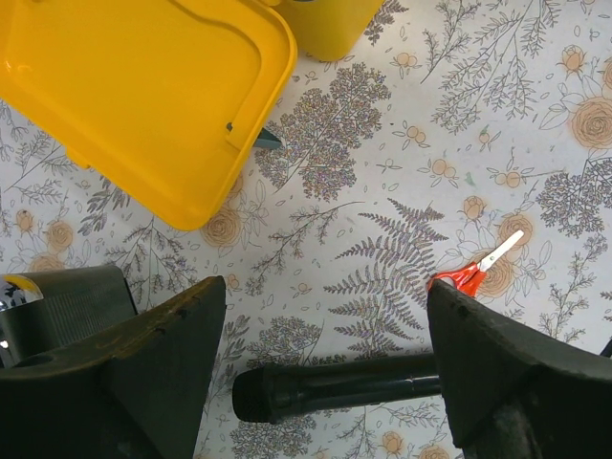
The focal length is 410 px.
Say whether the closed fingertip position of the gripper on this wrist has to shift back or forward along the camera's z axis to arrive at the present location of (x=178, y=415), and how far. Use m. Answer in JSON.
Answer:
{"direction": "back", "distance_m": 0.043}

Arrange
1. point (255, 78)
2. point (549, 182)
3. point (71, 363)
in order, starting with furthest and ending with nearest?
1. point (549, 182)
2. point (255, 78)
3. point (71, 363)

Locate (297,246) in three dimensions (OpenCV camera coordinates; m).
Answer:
(-0.007, 0.015, 0.365)

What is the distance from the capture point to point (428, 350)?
35.1cm

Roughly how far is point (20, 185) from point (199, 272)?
197 millimetres

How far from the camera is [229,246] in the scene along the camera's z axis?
0.376 metres

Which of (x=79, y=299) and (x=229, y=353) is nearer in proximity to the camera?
(x=79, y=299)

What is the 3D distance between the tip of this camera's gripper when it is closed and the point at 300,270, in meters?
0.218

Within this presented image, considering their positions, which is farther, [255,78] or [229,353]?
[229,353]

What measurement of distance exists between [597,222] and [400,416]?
234 mm

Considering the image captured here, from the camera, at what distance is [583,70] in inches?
12.39

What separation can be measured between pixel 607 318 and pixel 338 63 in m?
0.310

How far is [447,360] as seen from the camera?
0.394 ft

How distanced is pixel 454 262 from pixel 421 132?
0.113m

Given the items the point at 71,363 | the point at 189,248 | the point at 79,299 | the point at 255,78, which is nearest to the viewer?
the point at 71,363

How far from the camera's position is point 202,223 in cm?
29.2

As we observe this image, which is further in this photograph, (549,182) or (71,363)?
(549,182)

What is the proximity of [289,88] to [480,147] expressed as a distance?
16.9 cm

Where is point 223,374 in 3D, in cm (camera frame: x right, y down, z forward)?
(-7.6, 13.5, 38.5)

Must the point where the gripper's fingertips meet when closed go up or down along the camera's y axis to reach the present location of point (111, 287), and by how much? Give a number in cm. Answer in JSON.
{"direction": "down", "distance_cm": 2.2}

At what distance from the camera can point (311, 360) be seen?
37.0cm

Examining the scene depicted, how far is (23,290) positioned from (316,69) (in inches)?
10.71

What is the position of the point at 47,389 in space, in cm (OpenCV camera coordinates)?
(-3.6, 2.2, 5.9)

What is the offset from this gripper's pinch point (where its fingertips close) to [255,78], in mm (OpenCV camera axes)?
(-38, -116, 115)

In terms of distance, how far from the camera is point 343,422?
36.8 cm

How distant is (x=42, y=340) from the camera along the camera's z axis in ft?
0.561

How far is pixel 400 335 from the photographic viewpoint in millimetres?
354
